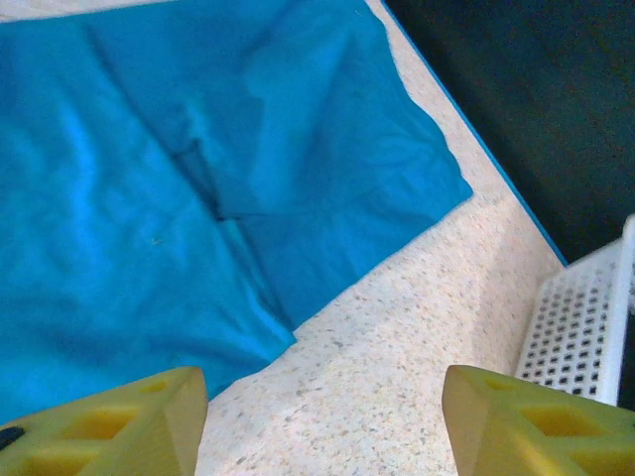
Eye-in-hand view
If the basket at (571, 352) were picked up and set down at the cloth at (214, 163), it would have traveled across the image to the left.
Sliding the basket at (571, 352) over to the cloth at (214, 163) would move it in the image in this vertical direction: up.
